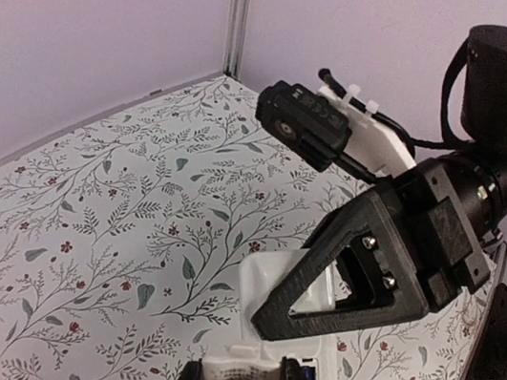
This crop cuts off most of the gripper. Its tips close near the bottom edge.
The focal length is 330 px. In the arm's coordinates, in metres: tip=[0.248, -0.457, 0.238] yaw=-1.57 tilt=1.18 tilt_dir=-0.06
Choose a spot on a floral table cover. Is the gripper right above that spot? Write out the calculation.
Floral table cover: at (89, 256)
Where the gripper would land: (241, 376)
Offset right in the image ~ -0.155 m
Offset up in the image ~ 0.182 m
Image right, in the arm's axes = (cos(yaw), sin(yaw)) = (cos(-1.57), sin(-1.57)) = (0.001, -1.000)
Image up, in the arm's axes = (-sin(yaw), cos(yaw)) = (1.000, 0.001)
Move = offset right * image right + offset up * image up = -0.155 * (0.001, -1.000) + 0.182 * (1.000, 0.001) = (0.182, 0.155) m
Target = tip + move = (0.248, -0.457) + (0.182, 0.155) = (0.430, -0.302) m
Distance to move = sqrt(0.182**2 + 0.155**2) = 0.239 m
Lined up (within 0.02 m)? 0.239 >= 0.02, so no
